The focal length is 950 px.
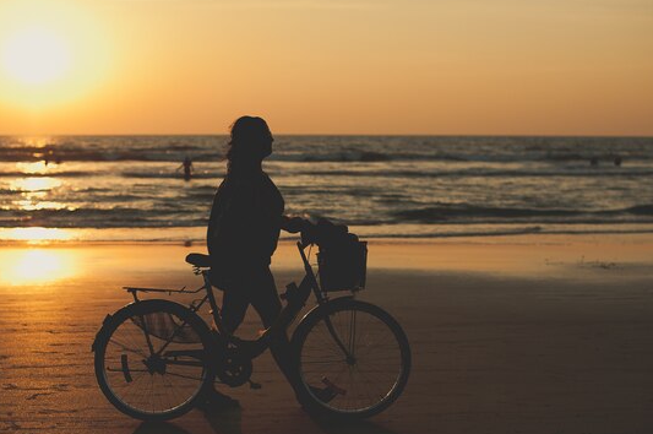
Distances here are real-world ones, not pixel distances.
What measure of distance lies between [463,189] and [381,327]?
33.9m

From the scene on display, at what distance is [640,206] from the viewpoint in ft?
99.0

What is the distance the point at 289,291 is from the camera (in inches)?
218

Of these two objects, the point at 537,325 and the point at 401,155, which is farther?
the point at 401,155

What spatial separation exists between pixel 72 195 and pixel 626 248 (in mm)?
25453

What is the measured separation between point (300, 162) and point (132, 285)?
53256 mm

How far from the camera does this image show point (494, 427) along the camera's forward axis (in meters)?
5.46

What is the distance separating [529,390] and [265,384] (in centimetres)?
177

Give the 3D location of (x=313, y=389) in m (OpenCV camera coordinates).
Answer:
(-0.08, 1.02, 5.64)

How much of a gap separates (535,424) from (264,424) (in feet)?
5.17

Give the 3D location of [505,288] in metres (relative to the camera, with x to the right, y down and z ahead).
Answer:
(2.08, 0.83, 11.07)

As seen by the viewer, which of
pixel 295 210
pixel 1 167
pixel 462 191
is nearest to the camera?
pixel 295 210

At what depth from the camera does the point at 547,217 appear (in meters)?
25.7

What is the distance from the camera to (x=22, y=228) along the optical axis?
69.4 feet

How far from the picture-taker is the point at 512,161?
224 ft

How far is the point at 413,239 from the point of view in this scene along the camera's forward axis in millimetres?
18062

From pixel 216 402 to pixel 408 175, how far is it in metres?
43.8

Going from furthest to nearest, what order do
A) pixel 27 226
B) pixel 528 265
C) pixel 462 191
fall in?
pixel 462 191, pixel 27 226, pixel 528 265

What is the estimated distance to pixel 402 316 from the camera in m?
9.16

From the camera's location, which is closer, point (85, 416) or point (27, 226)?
point (85, 416)

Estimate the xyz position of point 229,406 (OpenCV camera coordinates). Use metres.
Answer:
(-0.60, 1.17, 5.87)

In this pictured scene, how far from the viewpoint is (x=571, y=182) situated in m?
44.2

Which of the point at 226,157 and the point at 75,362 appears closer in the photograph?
the point at 226,157
